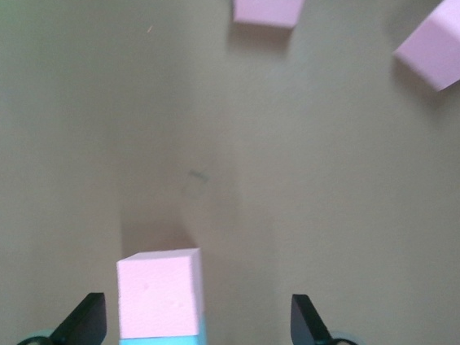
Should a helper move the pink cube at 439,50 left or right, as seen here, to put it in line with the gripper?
Left
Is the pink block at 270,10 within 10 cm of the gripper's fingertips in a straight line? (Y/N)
N
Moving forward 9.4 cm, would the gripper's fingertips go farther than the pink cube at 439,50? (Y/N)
N
